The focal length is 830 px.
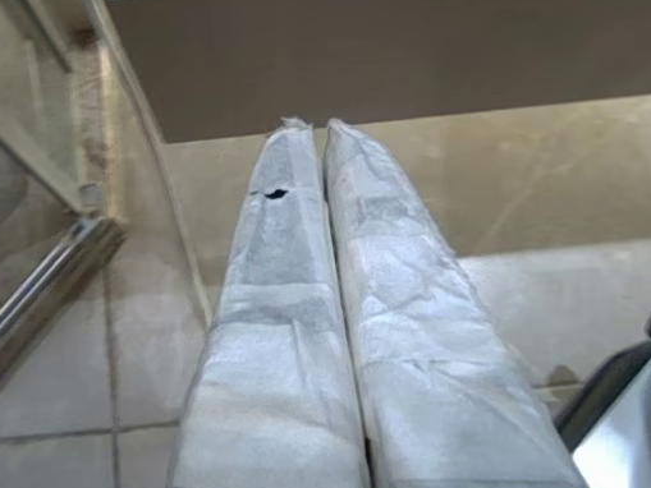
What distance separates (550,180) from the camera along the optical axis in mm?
632

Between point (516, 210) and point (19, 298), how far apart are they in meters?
0.36

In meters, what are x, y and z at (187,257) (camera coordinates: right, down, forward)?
(-0.105, 0.009, 0.596)

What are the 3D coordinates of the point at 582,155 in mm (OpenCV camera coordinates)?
(187, -68, 638)

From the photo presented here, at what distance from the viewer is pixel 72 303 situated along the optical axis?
57.8 centimetres

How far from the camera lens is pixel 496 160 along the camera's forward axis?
0.63 metres

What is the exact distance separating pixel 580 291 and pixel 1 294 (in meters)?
0.41

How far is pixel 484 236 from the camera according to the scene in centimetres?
61.8

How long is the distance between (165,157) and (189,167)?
0.066 feet

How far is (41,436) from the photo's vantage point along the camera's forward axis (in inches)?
21.75

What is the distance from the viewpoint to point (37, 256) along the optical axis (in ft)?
1.83

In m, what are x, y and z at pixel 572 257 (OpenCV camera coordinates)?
(0.174, 0.008, 0.622)

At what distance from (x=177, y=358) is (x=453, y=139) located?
261 millimetres

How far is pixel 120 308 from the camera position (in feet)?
1.91

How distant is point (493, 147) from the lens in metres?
0.63

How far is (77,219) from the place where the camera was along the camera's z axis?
561 millimetres

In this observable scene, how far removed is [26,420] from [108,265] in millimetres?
121
